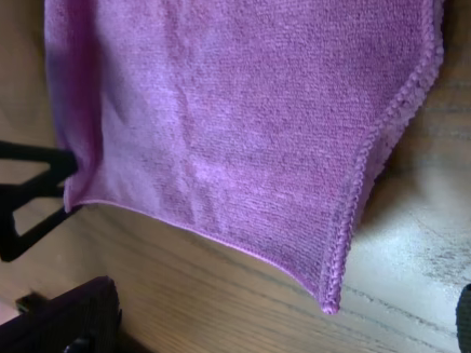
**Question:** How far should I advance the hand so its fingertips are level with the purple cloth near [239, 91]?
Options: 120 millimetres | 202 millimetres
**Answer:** 120 millimetres

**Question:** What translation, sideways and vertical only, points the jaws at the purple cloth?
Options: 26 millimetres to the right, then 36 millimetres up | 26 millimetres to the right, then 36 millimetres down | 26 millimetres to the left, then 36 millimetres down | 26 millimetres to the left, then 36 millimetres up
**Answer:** 26 millimetres to the left, then 36 millimetres up

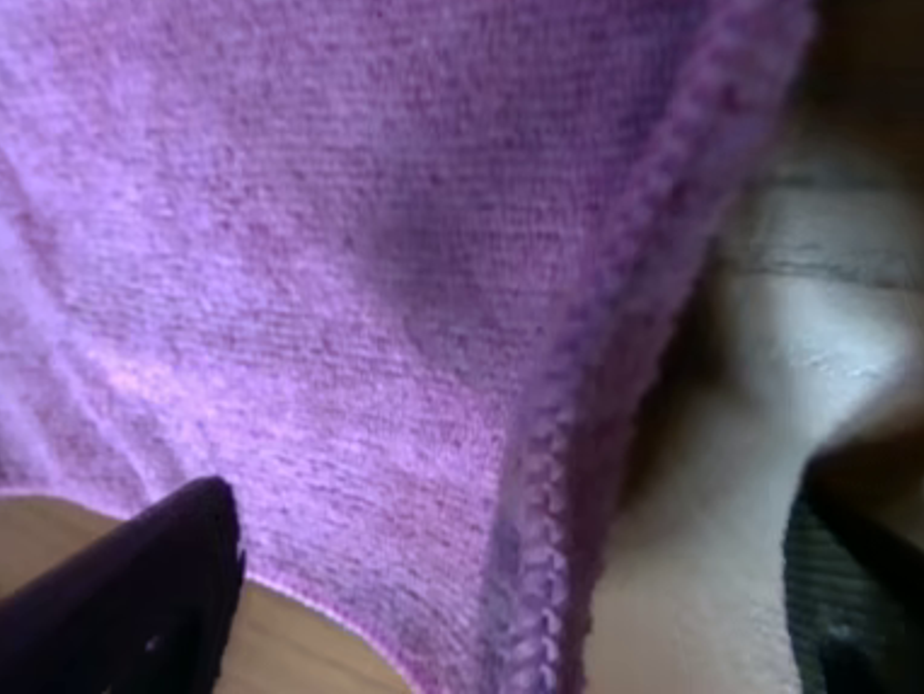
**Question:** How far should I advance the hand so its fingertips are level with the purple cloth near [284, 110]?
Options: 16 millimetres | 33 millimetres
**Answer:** 33 millimetres

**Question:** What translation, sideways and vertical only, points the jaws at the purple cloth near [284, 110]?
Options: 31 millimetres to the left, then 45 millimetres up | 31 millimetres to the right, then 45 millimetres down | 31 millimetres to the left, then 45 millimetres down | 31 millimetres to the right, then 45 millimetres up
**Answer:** 31 millimetres to the left, then 45 millimetres up

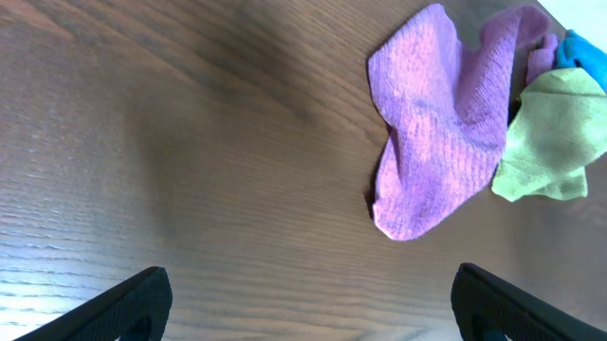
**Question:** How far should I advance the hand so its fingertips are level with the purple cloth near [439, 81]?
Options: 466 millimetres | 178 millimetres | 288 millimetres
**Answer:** 288 millimetres

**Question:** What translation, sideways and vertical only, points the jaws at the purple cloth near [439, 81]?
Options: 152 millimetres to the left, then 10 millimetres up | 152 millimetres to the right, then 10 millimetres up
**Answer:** 152 millimetres to the right, then 10 millimetres up

